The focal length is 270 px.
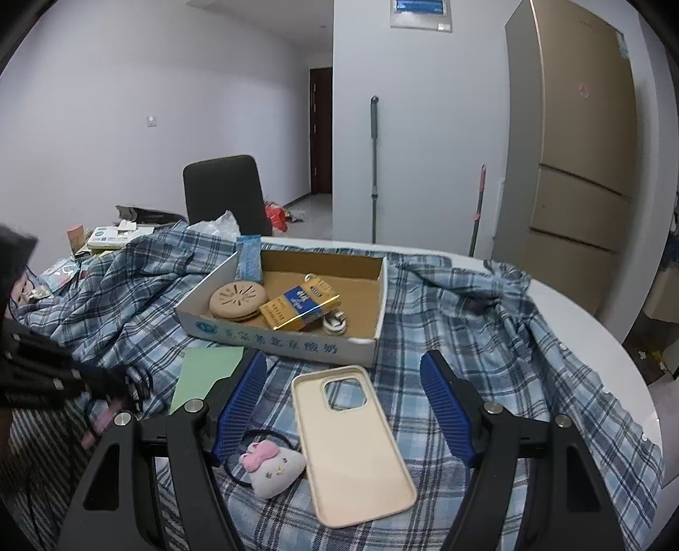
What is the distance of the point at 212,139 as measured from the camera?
6.433 ft

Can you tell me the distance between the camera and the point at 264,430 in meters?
0.191

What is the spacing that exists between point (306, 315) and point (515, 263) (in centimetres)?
101.0

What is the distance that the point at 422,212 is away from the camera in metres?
1.369

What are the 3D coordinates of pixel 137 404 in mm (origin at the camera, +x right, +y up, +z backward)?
(-158, -99, -145)

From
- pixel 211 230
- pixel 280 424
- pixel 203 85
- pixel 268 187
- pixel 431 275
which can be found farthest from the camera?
pixel 268 187

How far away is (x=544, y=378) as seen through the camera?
194 millimetres

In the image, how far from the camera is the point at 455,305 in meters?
0.347

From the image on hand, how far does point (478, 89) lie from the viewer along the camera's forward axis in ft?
3.158

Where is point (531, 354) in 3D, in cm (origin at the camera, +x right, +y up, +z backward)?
(20.3, -8.2, -22.0)

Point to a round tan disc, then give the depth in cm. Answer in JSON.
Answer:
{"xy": [238, 301], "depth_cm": 33.2}

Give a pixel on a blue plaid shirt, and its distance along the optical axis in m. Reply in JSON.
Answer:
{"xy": [472, 340], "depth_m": 0.285}

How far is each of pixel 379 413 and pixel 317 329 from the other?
12.9cm

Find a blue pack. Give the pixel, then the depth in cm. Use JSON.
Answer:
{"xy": [249, 256], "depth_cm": 38.2}

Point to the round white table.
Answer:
(603, 340)

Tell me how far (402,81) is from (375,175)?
0.553m

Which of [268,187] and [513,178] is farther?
[268,187]

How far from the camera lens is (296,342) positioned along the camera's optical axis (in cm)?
25.1

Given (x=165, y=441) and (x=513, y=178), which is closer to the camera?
(x=165, y=441)

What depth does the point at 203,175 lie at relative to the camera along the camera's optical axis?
3.235ft

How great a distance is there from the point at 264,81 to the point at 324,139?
4.976 ft

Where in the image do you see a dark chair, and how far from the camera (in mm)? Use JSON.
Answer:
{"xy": [225, 193], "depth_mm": 1056}

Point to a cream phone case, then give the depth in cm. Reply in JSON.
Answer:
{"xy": [351, 440], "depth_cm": 18.5}
